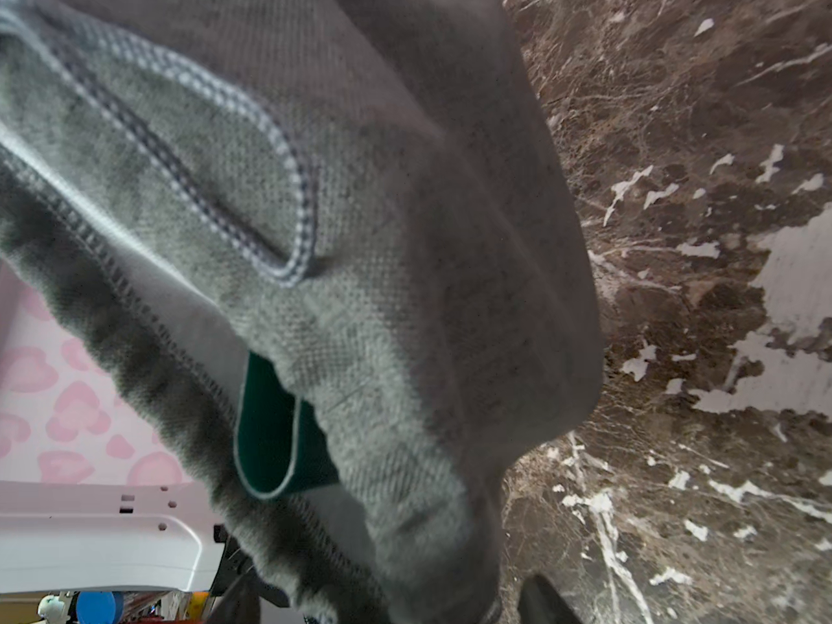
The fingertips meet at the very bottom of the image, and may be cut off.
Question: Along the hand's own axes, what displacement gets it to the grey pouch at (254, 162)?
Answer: Left: 0.019 m, then up: 0.082 m, then forward: 0.003 m.

